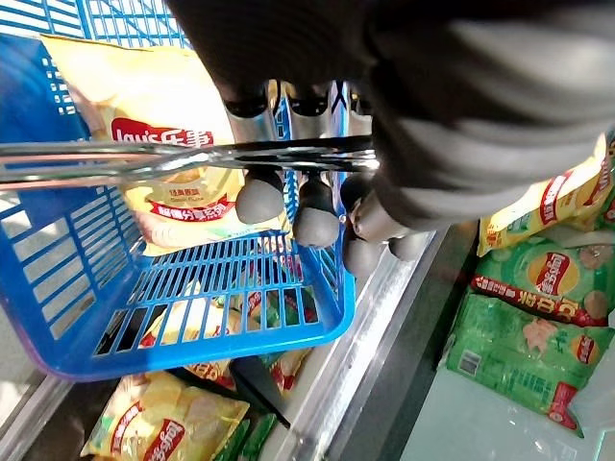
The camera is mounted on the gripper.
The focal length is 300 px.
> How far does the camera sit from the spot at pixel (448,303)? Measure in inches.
Roughly 19.9 inches.
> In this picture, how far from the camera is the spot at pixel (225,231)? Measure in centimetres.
That's 32.3 centimetres.
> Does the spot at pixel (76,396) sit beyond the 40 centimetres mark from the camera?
Yes
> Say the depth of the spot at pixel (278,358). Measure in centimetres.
Its depth is about 67.6 centimetres.
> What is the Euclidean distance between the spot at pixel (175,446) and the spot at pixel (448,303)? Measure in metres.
About 0.527 metres, straight-line.
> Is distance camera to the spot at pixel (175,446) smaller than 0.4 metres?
No
